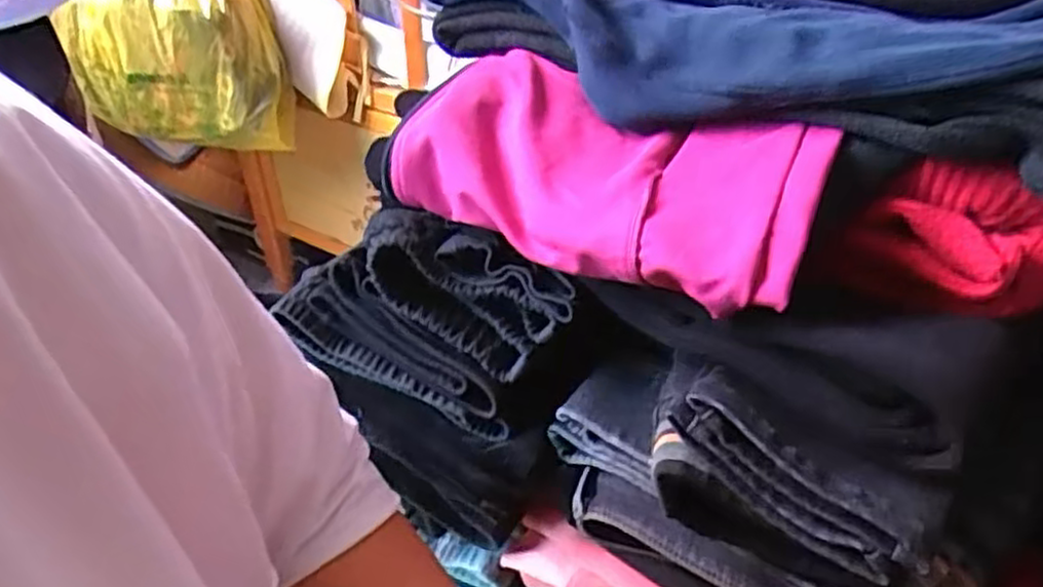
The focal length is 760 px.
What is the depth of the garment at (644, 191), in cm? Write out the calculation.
Edge pixels: (398, 128), (810, 231)
Real size: about 25.7 cm
Size in the image = sqrt((810 - 398)^2 + (231 - 128)^2) = 425 px
Distance = focal length * real size / size in the image = 760 * 25.7 / 425 = 46.0 cm
